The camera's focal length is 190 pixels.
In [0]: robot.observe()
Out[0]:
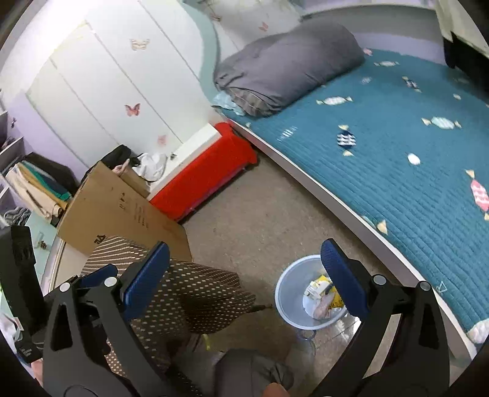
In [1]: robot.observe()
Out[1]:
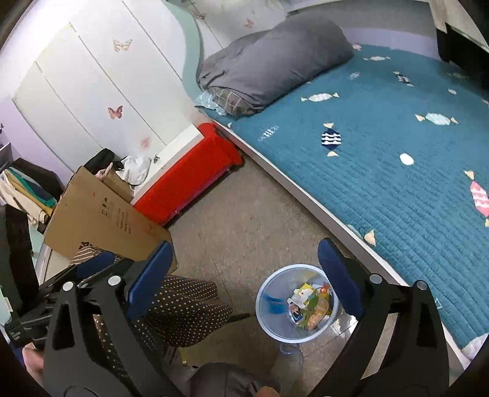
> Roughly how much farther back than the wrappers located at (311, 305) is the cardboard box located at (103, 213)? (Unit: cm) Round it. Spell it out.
Twenty-one centimetres.
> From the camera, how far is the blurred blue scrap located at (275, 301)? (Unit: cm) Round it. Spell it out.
Fifty-nine centimetres.
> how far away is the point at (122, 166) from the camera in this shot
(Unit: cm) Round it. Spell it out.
One hundred thirteen centimetres.
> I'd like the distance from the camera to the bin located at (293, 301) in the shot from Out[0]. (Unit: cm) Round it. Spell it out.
Sixty-three centimetres.
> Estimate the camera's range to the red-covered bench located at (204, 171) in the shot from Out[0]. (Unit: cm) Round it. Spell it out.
One hundred twenty-five centimetres.
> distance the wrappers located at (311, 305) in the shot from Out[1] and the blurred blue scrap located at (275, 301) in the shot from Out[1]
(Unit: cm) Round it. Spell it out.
Fourteen centimetres.
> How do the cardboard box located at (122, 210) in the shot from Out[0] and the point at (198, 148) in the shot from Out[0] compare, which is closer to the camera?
The cardboard box located at (122, 210) in the shot from Out[0].
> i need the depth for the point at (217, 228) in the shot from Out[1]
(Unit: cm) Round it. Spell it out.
One hundred thirteen centimetres.
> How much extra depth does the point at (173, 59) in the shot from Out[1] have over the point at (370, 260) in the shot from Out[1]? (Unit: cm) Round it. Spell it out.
Seventy-one centimetres.
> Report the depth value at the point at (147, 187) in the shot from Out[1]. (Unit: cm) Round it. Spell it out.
One hundred fifteen centimetres.
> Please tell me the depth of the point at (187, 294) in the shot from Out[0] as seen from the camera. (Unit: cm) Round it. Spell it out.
Thirty centimetres.
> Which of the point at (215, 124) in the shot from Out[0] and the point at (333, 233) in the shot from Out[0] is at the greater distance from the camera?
The point at (215, 124) in the shot from Out[0].
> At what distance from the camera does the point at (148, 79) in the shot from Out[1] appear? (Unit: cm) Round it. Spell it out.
One hundred five centimetres.
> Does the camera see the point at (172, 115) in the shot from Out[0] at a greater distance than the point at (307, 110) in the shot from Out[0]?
Yes.
